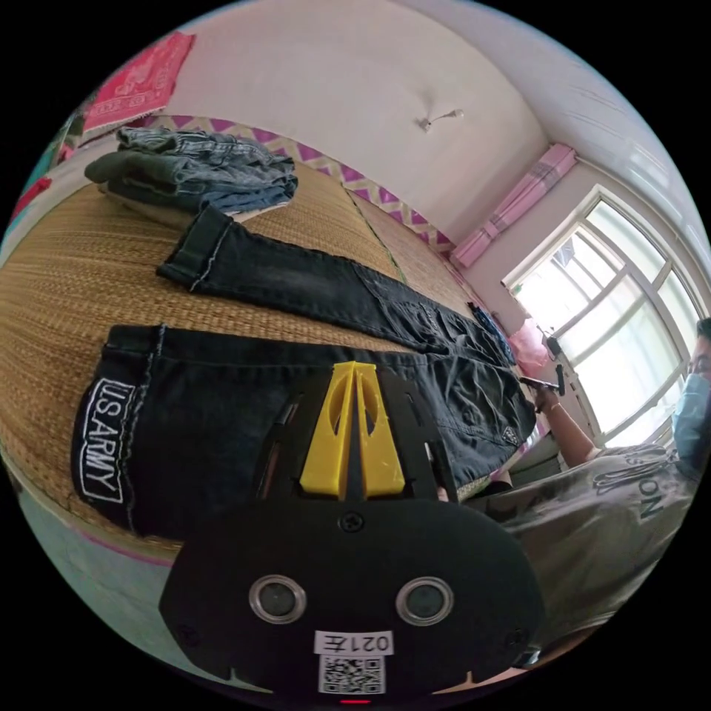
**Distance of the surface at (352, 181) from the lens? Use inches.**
73.4 in

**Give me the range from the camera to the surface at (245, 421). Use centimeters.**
21.9 cm

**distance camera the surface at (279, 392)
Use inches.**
10.4 in

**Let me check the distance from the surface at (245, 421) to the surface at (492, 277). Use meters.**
3.097 m

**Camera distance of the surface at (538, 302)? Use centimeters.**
191.8 cm

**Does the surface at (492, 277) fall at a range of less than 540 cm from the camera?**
Yes

